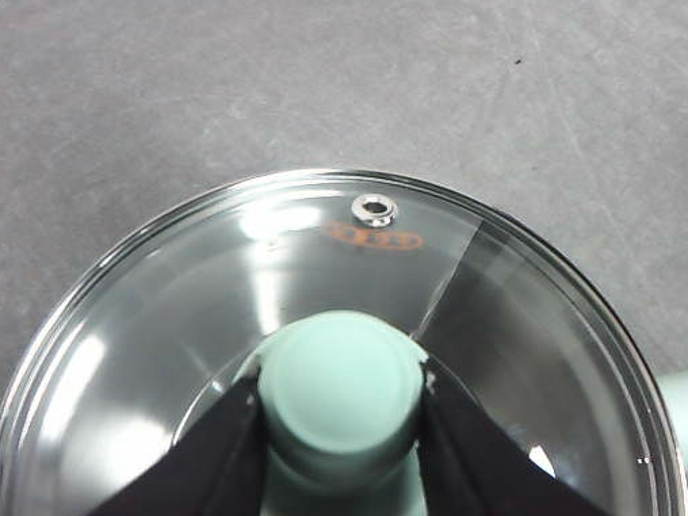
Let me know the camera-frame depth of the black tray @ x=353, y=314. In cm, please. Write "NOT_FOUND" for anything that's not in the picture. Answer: NOT_FOUND
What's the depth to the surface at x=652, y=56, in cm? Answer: 42.0 cm
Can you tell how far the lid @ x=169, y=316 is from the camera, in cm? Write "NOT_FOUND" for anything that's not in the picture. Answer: 16.6 cm
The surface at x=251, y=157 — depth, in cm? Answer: 36.7 cm
